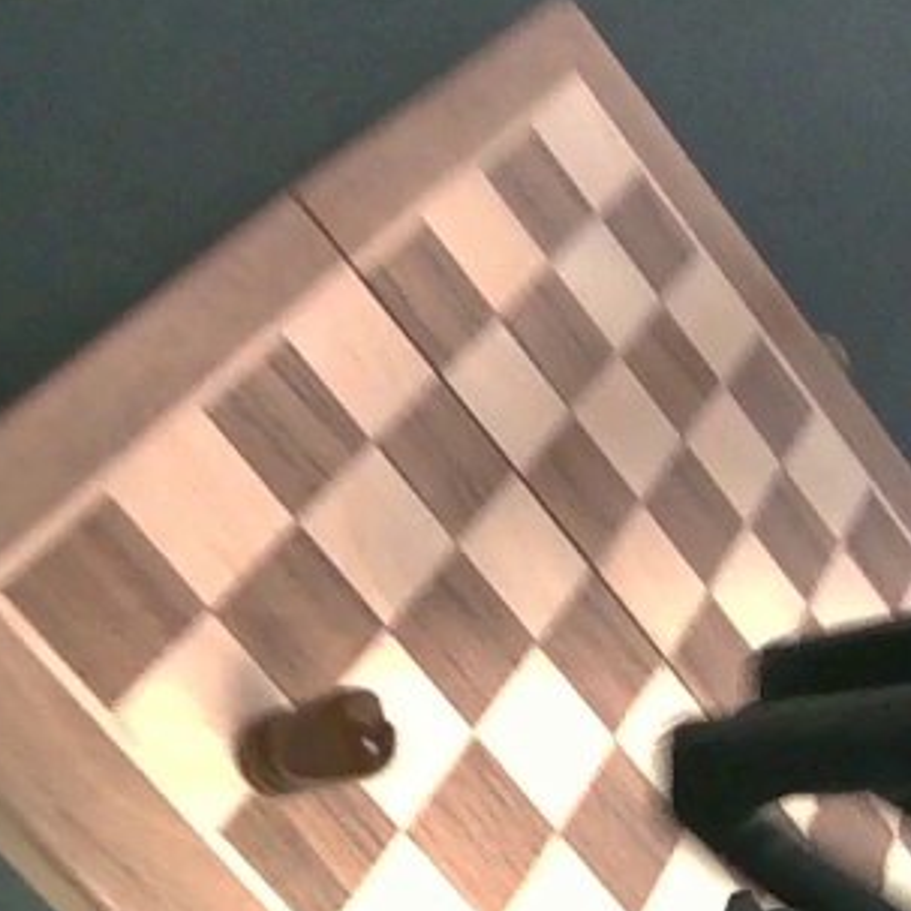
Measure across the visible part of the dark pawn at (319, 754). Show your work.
Physical size ≈ 1.4 cm
Edges: (301, 706), (330, 782)
Apparent size = √((330 - 301)² + (782 - 706)²) = 81 px
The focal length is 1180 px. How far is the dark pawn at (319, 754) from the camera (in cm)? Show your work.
Depth = focal length × physical size / apparent size = 1180 × 1.4 / 81 = 20.4 cm
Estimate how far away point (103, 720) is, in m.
0.216
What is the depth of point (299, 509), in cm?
25.0
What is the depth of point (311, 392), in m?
0.260
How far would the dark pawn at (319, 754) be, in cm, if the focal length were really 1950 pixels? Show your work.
Depth = focal length × physical size / apparent size = 1950 × 1.4 / 81 = 33.7 cm
